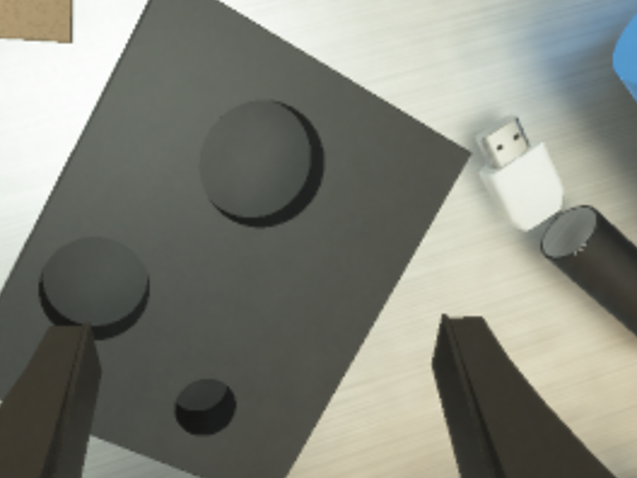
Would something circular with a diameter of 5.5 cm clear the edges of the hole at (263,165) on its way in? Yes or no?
no
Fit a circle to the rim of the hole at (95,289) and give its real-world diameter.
2.3 cm
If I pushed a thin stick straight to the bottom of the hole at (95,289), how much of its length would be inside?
1.0 cm
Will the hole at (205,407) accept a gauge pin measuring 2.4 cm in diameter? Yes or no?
no
